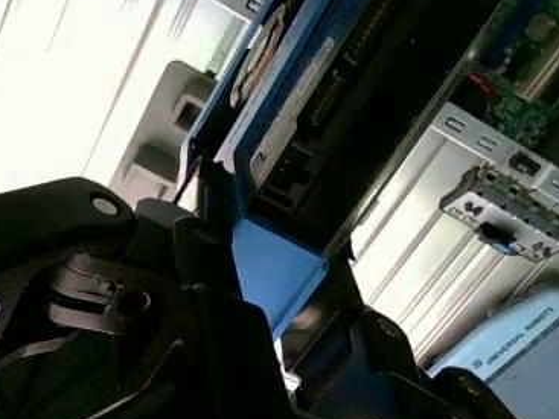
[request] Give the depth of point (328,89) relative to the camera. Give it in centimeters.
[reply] Roughly 13.9 cm
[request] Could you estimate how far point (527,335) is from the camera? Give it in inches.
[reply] Roughly 23.0 in
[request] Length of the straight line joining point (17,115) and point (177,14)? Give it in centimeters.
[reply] Roughly 15.7 cm
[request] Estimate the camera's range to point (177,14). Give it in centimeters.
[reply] Roughly 47.4 cm
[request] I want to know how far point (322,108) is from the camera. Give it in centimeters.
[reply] Roughly 14.0 cm
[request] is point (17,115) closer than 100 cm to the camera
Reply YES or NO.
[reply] YES
